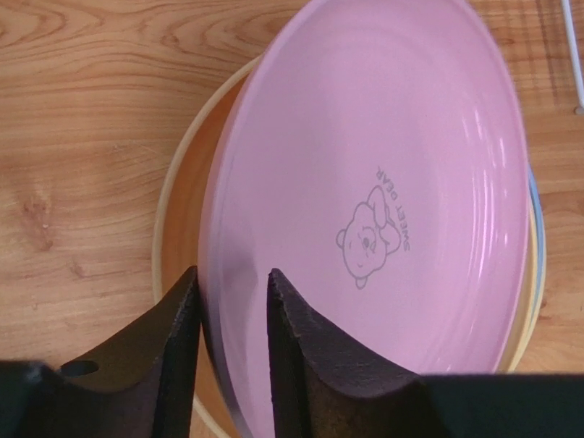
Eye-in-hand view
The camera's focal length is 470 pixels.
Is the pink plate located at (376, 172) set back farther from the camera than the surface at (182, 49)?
No

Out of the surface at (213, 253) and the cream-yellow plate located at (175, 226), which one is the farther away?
The cream-yellow plate located at (175, 226)

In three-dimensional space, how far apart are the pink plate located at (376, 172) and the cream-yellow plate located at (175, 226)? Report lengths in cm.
About 8.9 cm

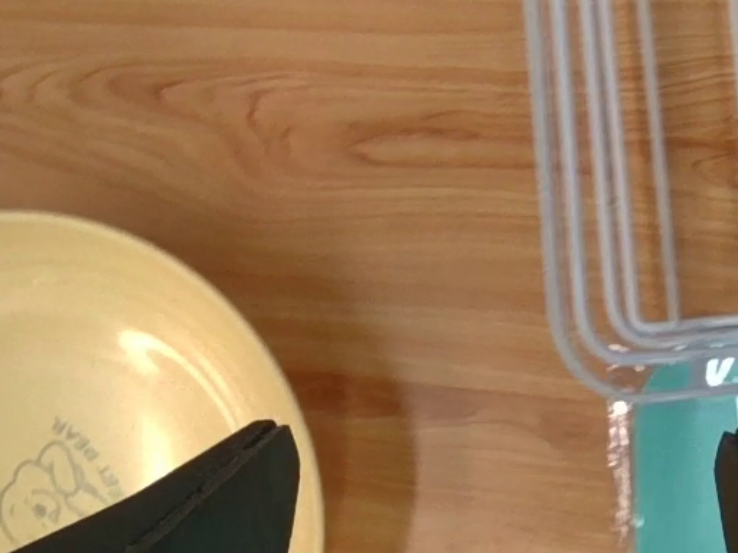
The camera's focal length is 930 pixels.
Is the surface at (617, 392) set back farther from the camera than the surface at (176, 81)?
No

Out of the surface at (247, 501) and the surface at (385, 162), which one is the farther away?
The surface at (385, 162)

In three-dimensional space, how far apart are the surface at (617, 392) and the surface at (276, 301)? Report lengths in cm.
About 13.2 cm

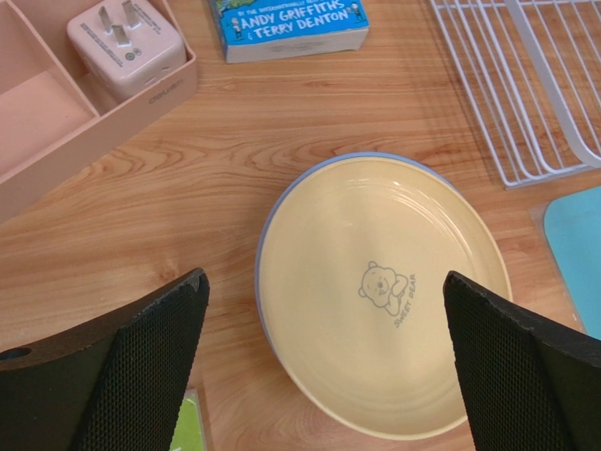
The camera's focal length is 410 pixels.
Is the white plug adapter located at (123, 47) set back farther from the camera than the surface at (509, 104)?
No

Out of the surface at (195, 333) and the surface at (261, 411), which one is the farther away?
The surface at (261, 411)

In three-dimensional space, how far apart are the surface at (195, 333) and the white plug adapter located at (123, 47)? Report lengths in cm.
About 22.3 cm

